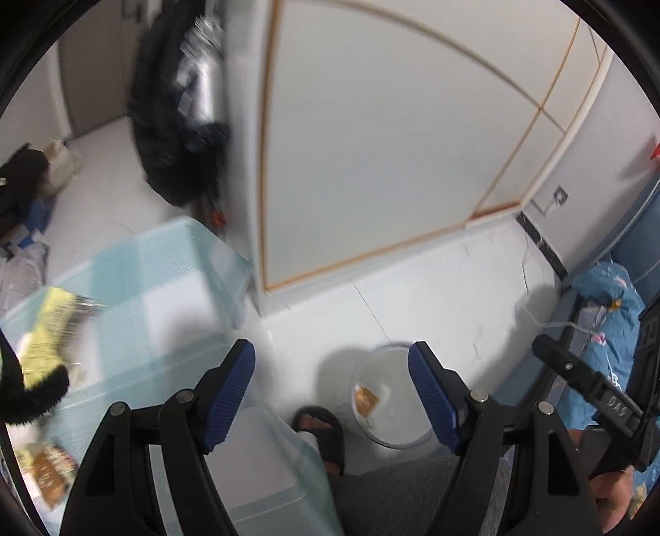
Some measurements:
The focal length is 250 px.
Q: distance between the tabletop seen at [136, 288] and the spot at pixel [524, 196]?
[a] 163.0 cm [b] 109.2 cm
a
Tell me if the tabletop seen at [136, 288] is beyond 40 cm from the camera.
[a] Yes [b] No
b
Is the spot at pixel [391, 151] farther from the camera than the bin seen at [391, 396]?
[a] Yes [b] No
b
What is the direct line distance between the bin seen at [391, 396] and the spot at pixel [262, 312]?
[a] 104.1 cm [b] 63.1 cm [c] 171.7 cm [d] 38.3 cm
d
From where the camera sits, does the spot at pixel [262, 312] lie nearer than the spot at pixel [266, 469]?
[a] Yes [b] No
b
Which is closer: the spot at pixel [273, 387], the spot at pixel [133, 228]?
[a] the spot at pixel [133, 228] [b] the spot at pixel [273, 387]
b
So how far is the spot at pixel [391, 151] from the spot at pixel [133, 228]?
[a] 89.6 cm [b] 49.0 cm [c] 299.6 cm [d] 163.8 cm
a
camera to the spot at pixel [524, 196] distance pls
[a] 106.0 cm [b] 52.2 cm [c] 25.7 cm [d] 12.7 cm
a
